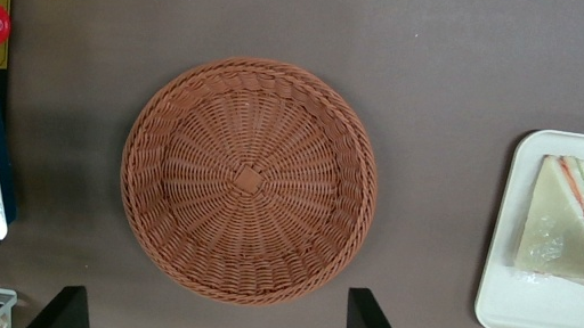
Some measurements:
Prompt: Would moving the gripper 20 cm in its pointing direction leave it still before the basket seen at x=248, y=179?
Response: Yes

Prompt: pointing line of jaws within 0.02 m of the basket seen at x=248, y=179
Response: No

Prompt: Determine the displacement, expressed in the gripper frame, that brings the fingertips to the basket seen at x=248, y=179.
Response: Right 0.7 cm, down 4.4 cm and forward 38.1 cm

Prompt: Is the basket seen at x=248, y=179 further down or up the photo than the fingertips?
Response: Up

